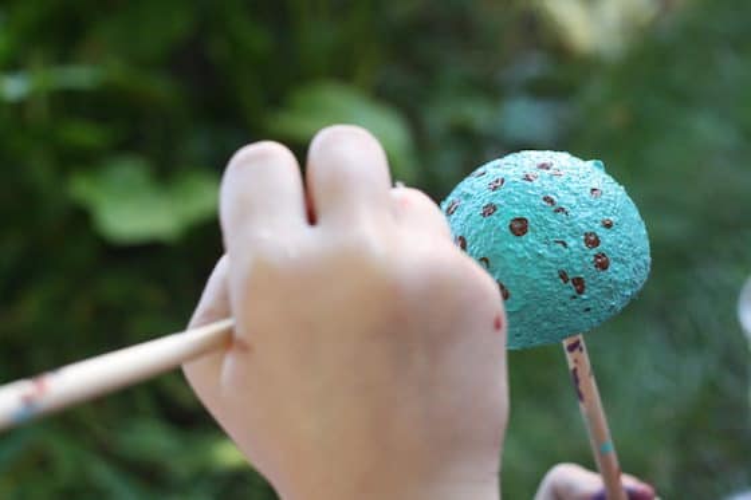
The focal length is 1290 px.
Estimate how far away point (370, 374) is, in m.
0.331
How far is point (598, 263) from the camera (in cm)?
37.4
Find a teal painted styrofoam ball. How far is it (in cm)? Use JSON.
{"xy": [551, 240], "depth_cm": 37.2}
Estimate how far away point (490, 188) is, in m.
0.381
